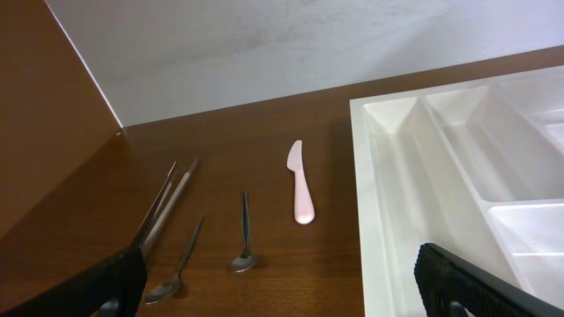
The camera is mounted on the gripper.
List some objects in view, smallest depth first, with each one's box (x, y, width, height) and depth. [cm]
1. metal spoon: [145, 215, 59, 89]; 28.2 cm
2. metal spoon: [231, 191, 27, 81]; 28.8 cm
3. white plastic cutlery tray: [351, 67, 213, 250]; 30.8 cm
4. pink knife: [287, 140, 28, 85]; 32.0 cm

